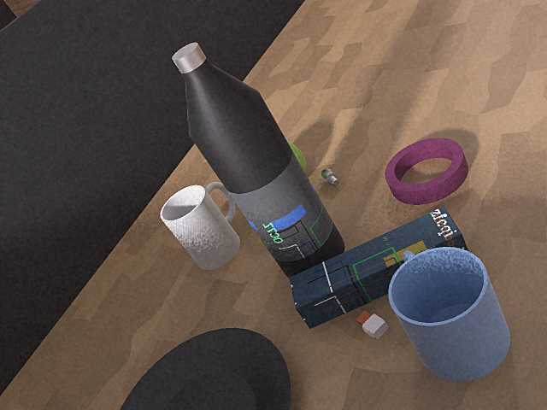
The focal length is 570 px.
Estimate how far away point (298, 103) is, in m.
1.070
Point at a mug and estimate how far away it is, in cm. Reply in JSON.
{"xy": [202, 225], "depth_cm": 77.8}
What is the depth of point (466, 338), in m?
0.486
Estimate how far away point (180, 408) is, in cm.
65.2
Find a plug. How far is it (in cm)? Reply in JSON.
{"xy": [329, 177], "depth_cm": 82.9}
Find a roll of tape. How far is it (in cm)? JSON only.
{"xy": [434, 186], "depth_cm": 69.7}
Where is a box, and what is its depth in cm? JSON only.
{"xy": [367, 268], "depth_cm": 62.5}
